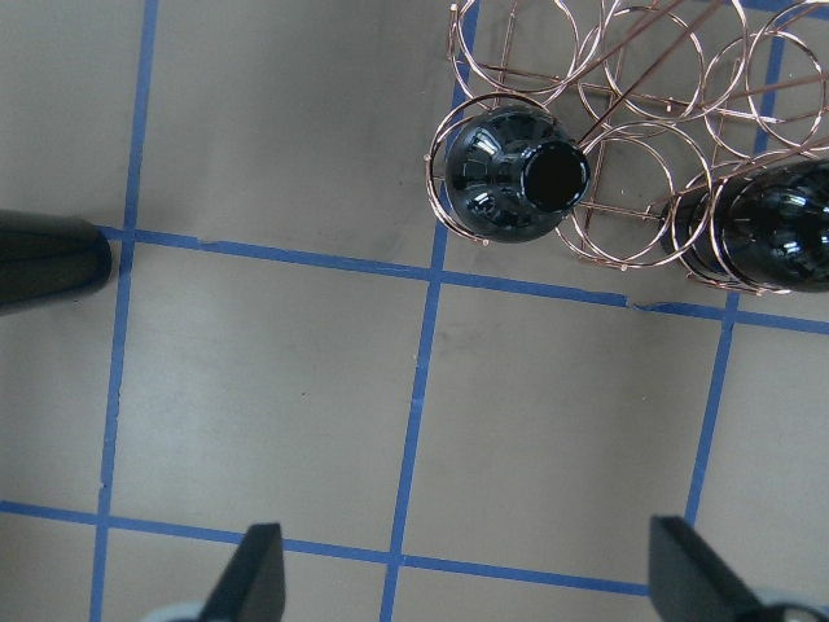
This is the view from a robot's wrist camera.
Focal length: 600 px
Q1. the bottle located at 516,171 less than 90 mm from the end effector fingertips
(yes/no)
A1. No.

